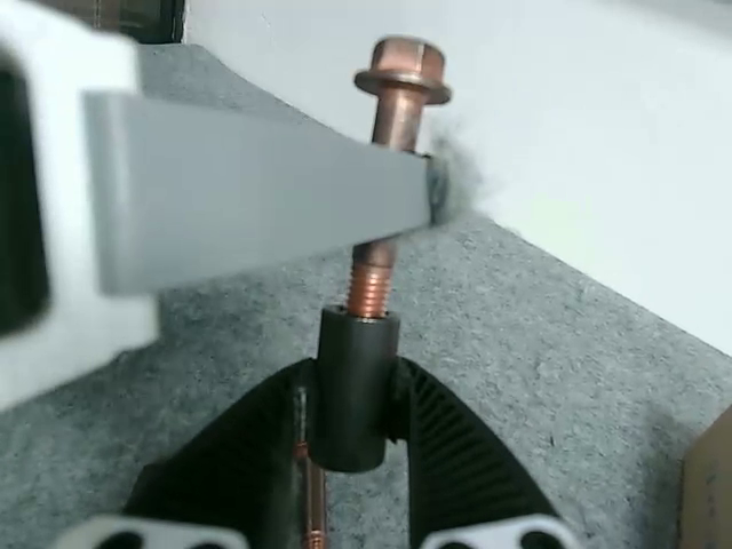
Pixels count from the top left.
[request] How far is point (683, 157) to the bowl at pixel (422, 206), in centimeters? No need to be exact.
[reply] not visible
